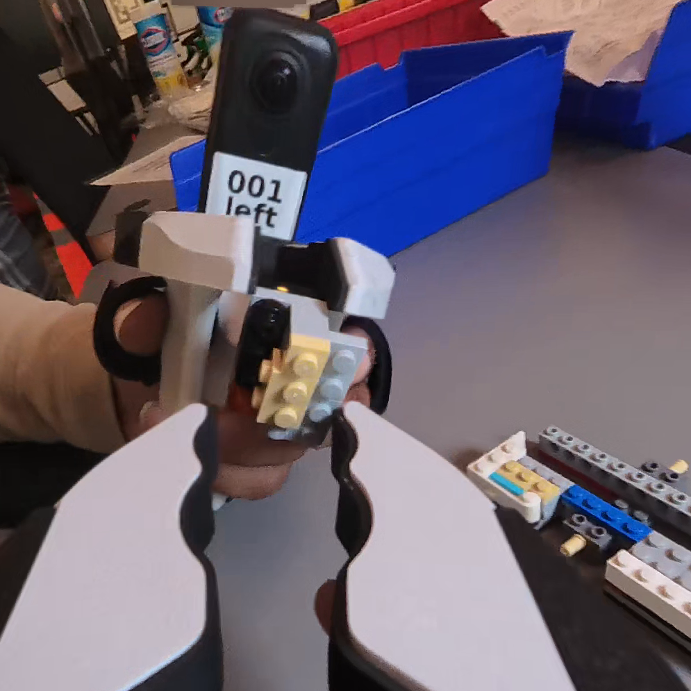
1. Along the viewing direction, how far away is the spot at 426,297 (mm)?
422 mm
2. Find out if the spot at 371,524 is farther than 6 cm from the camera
yes
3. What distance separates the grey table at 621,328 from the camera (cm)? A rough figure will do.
34 cm
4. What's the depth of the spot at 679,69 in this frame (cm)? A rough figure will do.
51 cm
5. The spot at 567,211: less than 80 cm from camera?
yes
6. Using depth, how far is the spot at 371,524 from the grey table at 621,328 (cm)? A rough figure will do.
29 cm
